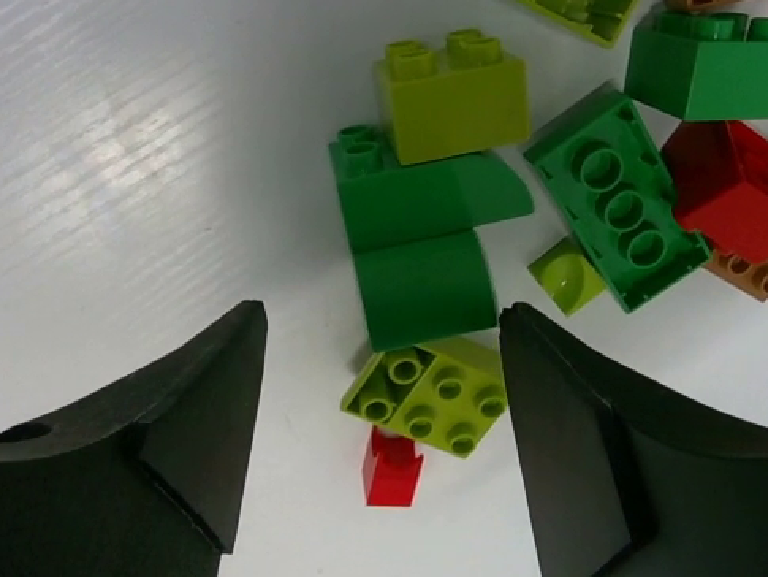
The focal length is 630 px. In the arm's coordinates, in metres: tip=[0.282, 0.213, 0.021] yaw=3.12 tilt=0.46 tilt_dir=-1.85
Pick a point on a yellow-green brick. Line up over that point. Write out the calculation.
Yellow-green brick: at (452, 102)
Spot straight below the gripper: (379, 320)
Error right in the image ≈ 0.018 m
Error up in the image ≈ 0.049 m
Image right, in the arm's axes = (cos(yaw), sin(yaw)) = (cos(3.12), sin(3.12)) = (-1.000, 0.022)
Image up, in the arm's axes = (-sin(yaw), cos(yaw)) = (-0.022, -1.000)
Move = error right × image right + error up × image up = 0.018 × (-1.000, 0.022) + 0.049 × (-0.022, -1.000) = (-0.019, -0.049) m
New position = tip + move = (0.282, 0.213) + (-0.019, -0.049) = (0.263, 0.164) m
Distance to move = √((-0.019)² + (-0.049)²) = 0.053 m
Lined up before moving (within 0.02 m)? 0.053 ≥ 0.02, so no
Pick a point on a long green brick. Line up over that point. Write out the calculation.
Long green brick: at (596, 159)
Spot straight below the gripper: (379, 320)
Error right in the image ≈ 0.066 m
Error up in the image ≈ 0.026 m
Image right, in the arm's axes = (cos(yaw), sin(yaw)) = (cos(3.12), sin(3.12)) = (-1.000, 0.022)
Image up, in the arm's axes = (-sin(yaw), cos(yaw)) = (-0.022, -1.000)
Move = error right × image right + error up × image up = 0.066 × (-1.000, 0.022) + 0.026 × (-0.022, -1.000) = (-0.067, -0.025) m
New position = tip + move = (0.282, 0.213) + (-0.067, -0.025) = (0.215, 0.188) m
Distance to move = √((-0.067)² + (-0.025)²) = 0.072 m
Lined up before moving (within 0.02 m)? 0.072 ≥ 0.02, so no
